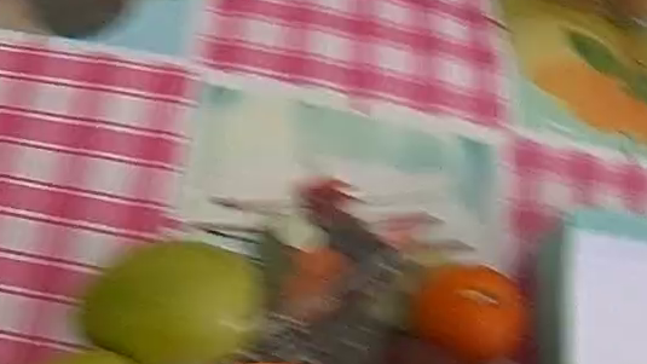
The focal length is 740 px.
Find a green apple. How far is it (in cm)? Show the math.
Pixel: (175, 304)
Opposite edges: (90, 284), (256, 326)
Apparent size = √((256 − 90)² + (326 − 284)²) = 171 px
Real size ≈ 4.7 cm
Depth = focal length × real size / apparent size = 740 × 4.7 / 171 = 20.3 cm
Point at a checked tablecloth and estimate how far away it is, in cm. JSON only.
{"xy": [12, 126], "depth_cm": 24.1}
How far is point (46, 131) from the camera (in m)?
0.243
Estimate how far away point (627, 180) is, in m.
0.279
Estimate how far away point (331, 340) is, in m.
0.232
